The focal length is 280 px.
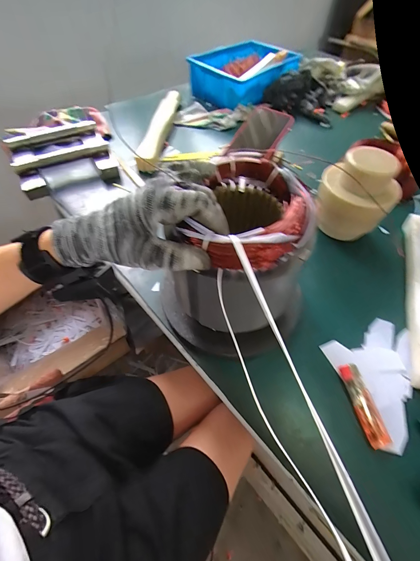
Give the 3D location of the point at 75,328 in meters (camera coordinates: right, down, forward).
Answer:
(-0.450, 0.161, 0.928)

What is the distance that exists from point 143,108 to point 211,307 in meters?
0.763

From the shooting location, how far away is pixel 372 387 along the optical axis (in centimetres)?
32.9

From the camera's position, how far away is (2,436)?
0.387 m

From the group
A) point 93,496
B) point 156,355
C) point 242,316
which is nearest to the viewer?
point 242,316

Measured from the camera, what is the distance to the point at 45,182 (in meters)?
0.502

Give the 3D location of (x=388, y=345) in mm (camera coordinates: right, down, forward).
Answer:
(234, 85, 365)

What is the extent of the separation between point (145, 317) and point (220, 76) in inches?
32.65

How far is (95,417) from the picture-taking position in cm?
43.7

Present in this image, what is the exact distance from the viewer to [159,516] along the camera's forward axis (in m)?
0.382

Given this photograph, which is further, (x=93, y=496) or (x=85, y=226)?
(x=93, y=496)

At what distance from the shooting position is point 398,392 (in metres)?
0.330

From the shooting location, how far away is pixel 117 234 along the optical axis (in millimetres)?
233

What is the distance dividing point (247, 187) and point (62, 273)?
0.722 feet

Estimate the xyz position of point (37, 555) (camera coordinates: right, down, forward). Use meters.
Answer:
(-0.171, 0.273, 0.276)

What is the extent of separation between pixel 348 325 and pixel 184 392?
315mm

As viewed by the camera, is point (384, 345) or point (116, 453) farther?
point (116, 453)

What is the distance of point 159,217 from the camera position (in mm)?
229

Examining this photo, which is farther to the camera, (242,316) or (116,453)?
(116,453)

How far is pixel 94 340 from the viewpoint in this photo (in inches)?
29.36

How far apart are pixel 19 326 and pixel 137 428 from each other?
2.234 ft

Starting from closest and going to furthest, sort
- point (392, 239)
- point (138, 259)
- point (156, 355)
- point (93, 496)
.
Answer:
point (138, 259) → point (93, 496) → point (392, 239) → point (156, 355)

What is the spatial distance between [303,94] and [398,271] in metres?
0.593
